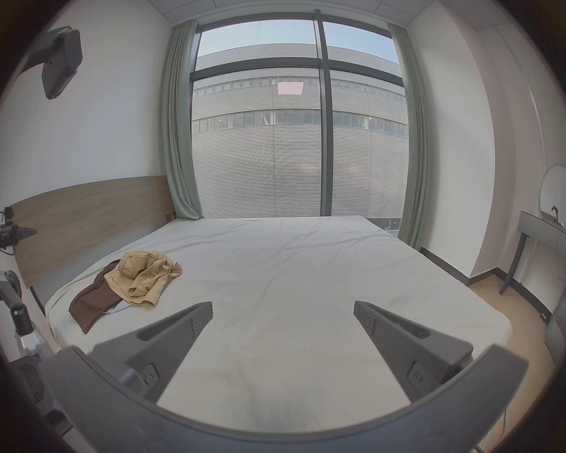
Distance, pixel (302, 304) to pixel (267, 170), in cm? 131.9 cm.
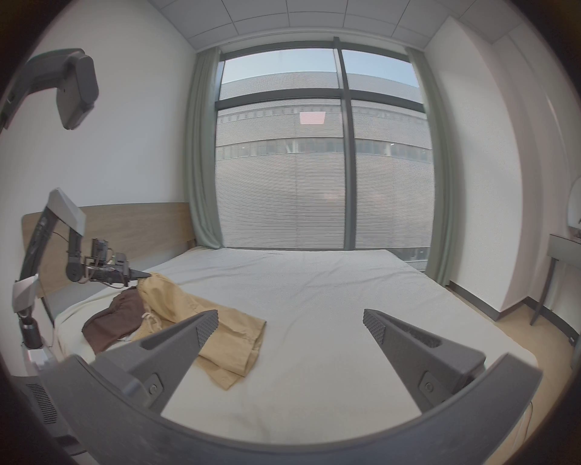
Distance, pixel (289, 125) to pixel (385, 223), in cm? 137.9 cm.
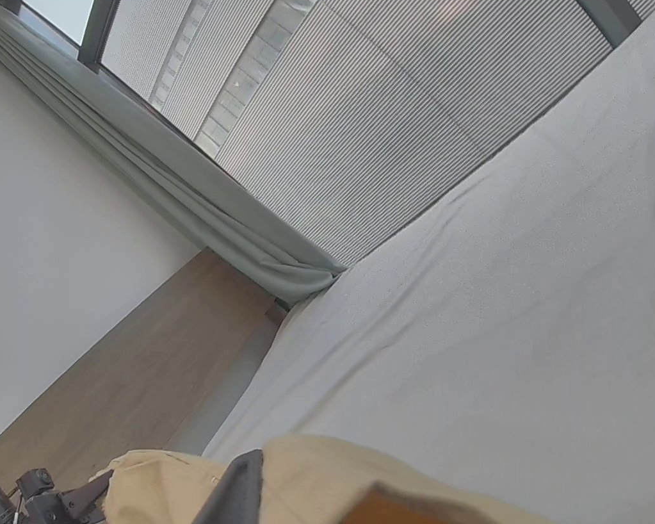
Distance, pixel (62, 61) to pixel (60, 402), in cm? 149.4 cm.
